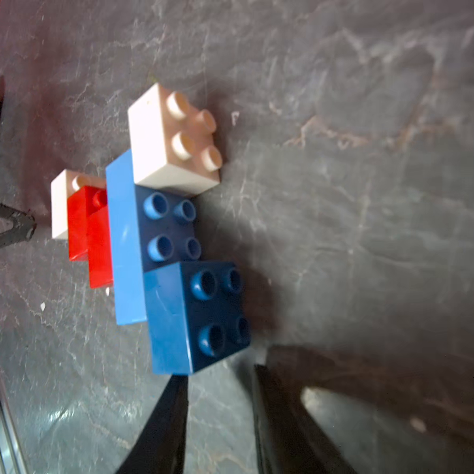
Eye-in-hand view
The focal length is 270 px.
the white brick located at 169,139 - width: 3.5 centimetres.
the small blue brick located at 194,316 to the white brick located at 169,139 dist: 5.9 centimetres.
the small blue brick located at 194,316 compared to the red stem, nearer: The small blue brick.
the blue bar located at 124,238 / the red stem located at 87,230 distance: 3.4 centimetres.
